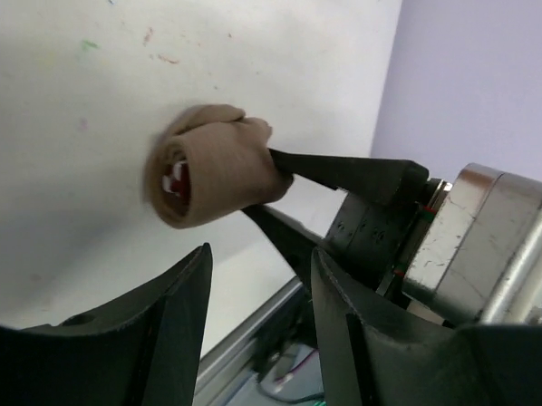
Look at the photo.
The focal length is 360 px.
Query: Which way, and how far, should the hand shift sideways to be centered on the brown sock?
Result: left: 1.5 centimetres
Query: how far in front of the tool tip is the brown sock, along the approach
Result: around 4.7 centimetres
